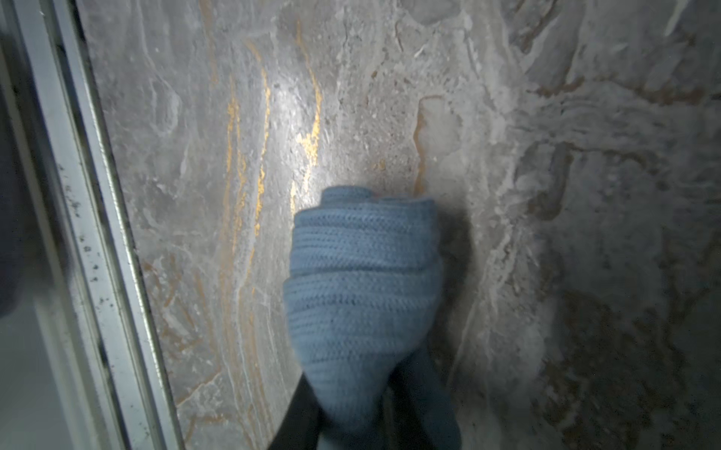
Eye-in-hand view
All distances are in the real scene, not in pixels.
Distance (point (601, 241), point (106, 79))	23.3 centimeters.
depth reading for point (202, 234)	12.9 centimeters.
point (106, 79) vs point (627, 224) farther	Point (106, 79).
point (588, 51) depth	8.3 centimeters.
